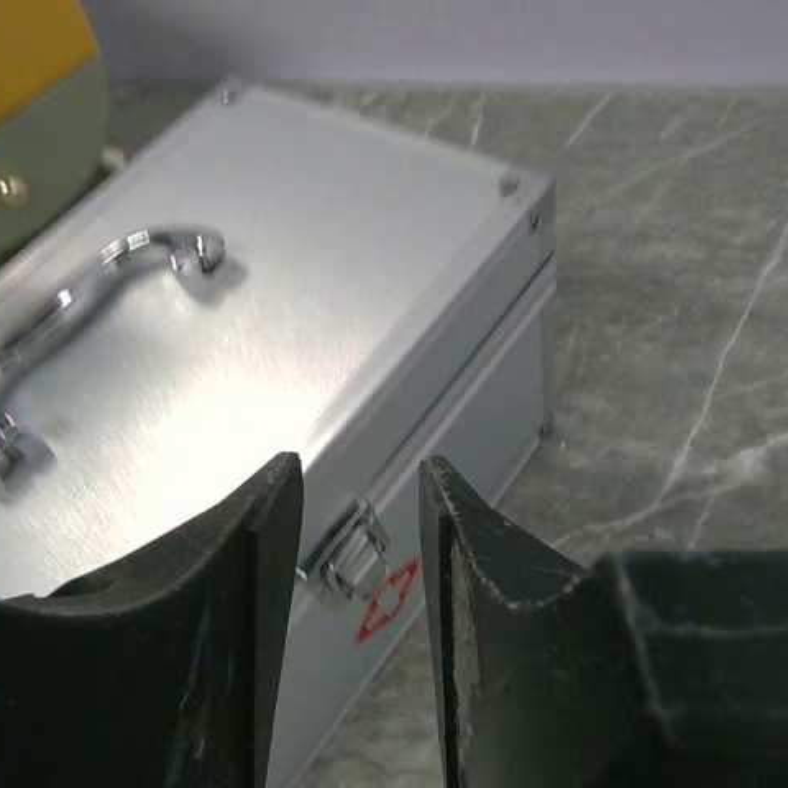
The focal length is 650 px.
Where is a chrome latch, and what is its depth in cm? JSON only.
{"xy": [345, 570], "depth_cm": 19.1}
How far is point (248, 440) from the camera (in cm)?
17.3
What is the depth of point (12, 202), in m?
0.453
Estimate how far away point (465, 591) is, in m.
0.077
